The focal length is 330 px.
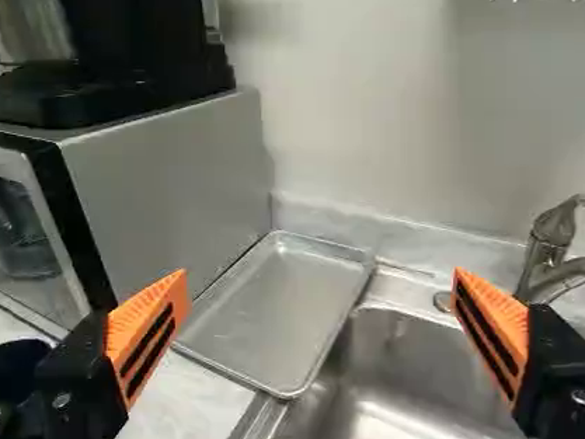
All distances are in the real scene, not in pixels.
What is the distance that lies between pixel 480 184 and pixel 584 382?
49.5 cm

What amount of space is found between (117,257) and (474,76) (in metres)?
0.540

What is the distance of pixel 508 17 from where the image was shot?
0.416 metres

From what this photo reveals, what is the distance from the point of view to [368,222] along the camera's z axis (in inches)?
25.18

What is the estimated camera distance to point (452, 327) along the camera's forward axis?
0.501 meters

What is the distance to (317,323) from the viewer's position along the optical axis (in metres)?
0.517

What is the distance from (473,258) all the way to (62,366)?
603 millimetres

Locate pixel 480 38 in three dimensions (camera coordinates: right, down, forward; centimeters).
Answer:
(26.7, -25.7, 44.1)

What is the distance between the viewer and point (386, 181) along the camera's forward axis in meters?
0.610

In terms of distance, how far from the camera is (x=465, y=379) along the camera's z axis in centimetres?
51.8

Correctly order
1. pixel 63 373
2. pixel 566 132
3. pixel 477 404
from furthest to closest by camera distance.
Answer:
pixel 477 404
pixel 566 132
pixel 63 373

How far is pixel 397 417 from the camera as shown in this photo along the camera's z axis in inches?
22.70

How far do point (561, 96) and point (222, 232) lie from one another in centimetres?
54.7

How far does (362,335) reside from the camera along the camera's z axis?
21.86 inches

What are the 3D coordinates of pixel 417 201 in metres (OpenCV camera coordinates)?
(0.230, -0.033, 0.599)

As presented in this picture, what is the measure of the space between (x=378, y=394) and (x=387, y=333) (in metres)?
0.127

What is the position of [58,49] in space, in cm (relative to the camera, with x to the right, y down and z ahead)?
(-30.6, -22.3, 44.3)

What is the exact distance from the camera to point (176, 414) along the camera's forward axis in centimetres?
42.2

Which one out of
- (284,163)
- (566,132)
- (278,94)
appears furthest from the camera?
(284,163)

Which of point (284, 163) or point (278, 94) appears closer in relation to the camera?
point (278, 94)

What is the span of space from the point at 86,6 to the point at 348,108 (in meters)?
0.392

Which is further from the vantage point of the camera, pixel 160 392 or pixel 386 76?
pixel 386 76
